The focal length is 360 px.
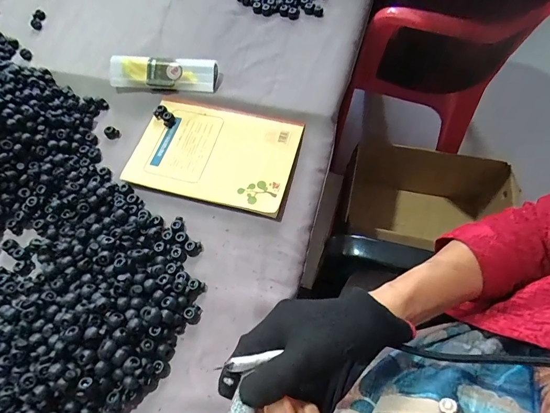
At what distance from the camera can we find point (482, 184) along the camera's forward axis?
2.968 ft

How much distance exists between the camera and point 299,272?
0.41 metres

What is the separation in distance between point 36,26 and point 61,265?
456mm

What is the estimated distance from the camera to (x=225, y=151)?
0.48 m

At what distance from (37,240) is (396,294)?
0.40 m

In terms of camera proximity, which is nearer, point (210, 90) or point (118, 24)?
point (210, 90)

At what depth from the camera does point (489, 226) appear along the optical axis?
1.116 ft

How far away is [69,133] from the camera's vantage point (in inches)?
19.49

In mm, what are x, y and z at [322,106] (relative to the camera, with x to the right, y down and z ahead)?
(65, -135, 490)

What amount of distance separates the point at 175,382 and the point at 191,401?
2.5 centimetres

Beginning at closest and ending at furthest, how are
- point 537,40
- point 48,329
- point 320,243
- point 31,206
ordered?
1. point 48,329
2. point 31,206
3. point 320,243
4. point 537,40

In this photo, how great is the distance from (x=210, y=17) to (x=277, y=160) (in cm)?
29.6

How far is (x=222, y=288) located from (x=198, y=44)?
1.257ft

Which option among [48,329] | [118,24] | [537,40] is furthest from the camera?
[537,40]

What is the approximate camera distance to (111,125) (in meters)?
0.52

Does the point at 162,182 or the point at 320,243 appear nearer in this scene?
the point at 162,182

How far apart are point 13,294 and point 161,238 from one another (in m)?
0.17

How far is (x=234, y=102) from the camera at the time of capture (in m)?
0.51

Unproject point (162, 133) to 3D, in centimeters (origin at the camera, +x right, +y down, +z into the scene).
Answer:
(-15.3, -9.8, 49.1)

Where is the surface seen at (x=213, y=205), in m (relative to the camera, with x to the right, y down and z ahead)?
(-0.076, -0.002, 0.446)

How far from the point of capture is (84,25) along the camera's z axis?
620 millimetres

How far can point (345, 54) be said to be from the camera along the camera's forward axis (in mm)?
549

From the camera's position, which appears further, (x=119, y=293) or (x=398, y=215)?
(x=398, y=215)
